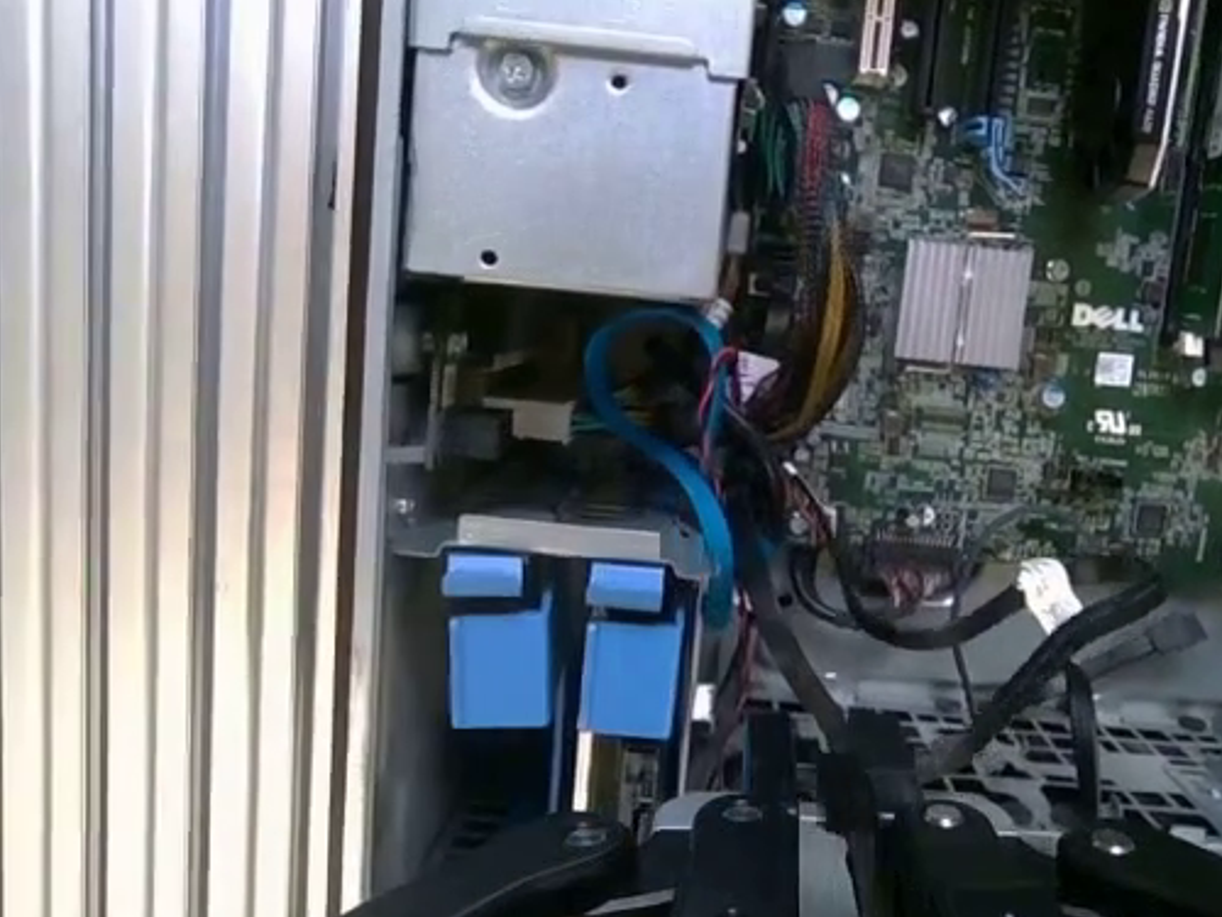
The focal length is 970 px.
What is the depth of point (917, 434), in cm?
34.7
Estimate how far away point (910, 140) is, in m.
0.331
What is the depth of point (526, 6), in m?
0.184
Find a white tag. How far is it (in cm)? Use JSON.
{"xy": [1044, 580], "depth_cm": 24.6}
